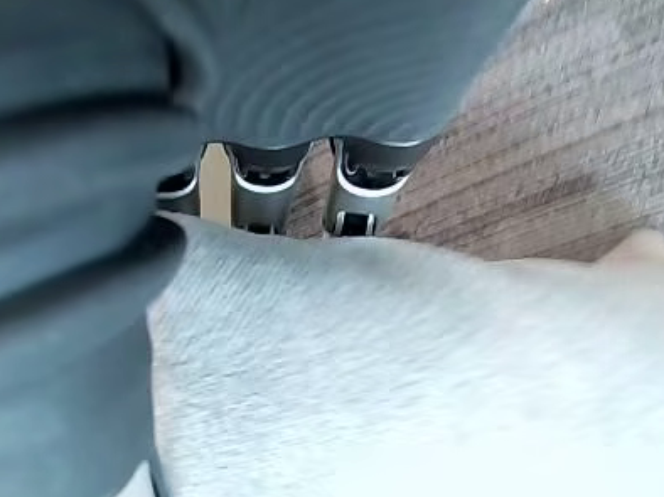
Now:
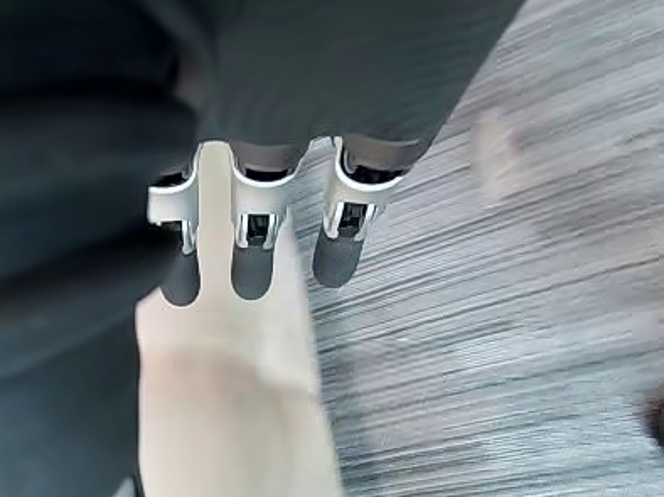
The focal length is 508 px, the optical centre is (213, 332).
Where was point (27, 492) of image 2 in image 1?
on the gripper
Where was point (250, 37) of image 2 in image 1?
on the gripper
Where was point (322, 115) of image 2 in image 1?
on the gripper
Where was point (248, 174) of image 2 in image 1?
on the gripper
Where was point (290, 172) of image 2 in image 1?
on the gripper
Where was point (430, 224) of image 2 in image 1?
hidden
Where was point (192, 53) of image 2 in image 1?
on the gripper
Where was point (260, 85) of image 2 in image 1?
on the gripper
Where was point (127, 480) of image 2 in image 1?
on the gripper
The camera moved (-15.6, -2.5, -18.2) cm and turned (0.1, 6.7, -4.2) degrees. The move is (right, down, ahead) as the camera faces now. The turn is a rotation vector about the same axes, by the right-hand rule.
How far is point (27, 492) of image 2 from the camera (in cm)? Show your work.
Same point in image 1: it moves with the camera, so can't triangulate
Depth by eye ~ 6.4 cm
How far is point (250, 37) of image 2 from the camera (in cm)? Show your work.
Same point in image 1: it moves with the camera, so can't triangulate
Depth by eye ~ 6.7 cm
